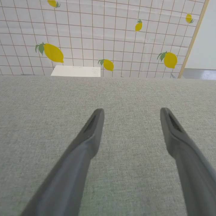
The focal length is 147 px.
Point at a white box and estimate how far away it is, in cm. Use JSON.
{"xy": [76, 71], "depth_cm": 70.4}
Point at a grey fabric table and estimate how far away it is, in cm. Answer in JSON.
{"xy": [127, 96], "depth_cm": 22.1}
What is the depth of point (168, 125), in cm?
9.5
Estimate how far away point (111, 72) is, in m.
0.787
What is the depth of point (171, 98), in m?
0.227
